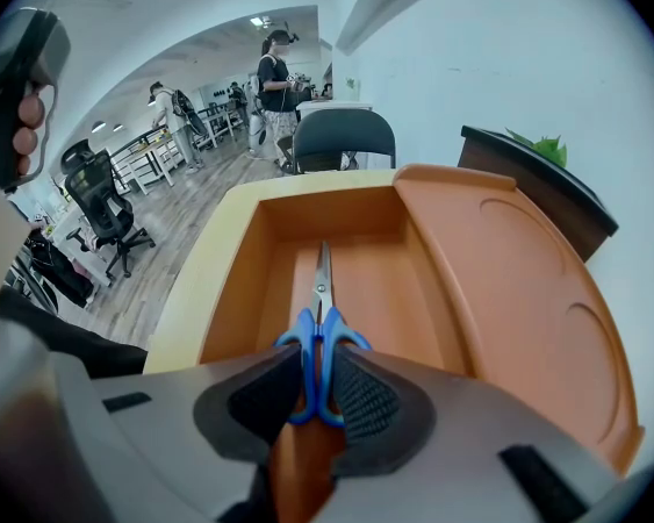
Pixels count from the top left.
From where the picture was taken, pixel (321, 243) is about 0.180 meters away.
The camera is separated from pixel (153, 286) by 0.957 meters.
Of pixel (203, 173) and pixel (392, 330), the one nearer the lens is pixel (392, 330).
